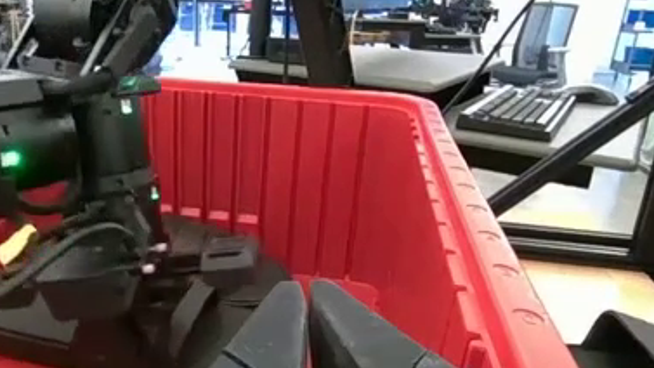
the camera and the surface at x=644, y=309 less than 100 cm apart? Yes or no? yes
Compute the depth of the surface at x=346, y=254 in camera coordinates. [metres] Close to 0.582 m.
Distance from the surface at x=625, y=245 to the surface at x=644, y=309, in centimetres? ~15.7 cm
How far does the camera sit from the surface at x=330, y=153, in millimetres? About 567 mm.
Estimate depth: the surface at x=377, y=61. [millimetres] Roughly 1516 mm.
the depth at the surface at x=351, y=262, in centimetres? It's roughly 58.0 cm from the lens.
